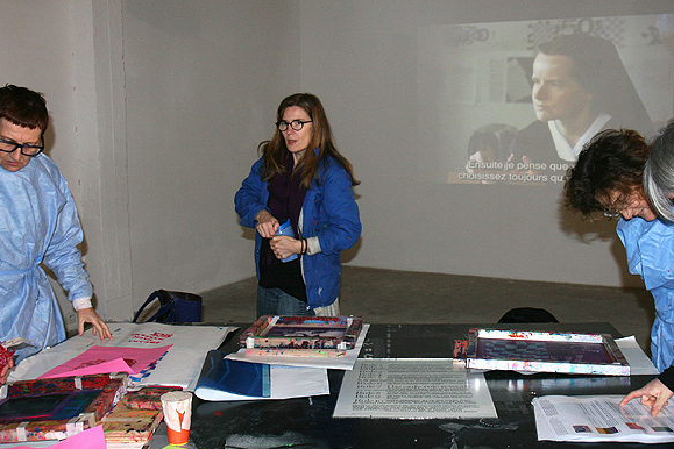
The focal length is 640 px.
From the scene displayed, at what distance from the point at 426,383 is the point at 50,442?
2.68 feet

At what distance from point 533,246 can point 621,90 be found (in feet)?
5.12

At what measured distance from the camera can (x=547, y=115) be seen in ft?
18.2

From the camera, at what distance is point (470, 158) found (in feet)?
19.3

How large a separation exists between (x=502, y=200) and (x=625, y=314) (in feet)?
5.17

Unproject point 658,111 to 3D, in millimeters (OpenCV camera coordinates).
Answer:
(2732, -966, 5216)

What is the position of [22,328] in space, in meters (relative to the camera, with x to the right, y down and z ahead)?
(-0.94, 0.31, 2.00)

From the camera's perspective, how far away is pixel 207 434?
4.36ft

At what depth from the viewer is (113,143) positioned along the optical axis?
448 centimetres

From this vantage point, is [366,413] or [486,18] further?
[486,18]

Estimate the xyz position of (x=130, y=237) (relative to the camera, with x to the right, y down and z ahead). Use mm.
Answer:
(-1469, 96, 4702)

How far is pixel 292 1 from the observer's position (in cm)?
635

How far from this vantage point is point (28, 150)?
1.90 meters

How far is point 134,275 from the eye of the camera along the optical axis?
187 inches

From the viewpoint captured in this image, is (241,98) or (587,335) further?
(241,98)

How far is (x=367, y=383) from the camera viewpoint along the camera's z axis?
1.56m

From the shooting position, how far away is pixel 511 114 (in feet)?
18.5

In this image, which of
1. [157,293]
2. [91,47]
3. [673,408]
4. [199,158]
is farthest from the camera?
[199,158]

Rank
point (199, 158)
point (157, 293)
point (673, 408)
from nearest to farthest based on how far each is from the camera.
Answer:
point (673, 408) < point (157, 293) < point (199, 158)

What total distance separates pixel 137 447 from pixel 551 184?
4.99m

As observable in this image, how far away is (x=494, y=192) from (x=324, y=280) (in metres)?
3.72

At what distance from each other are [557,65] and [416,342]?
14.3 ft

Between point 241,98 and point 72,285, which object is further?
point 241,98
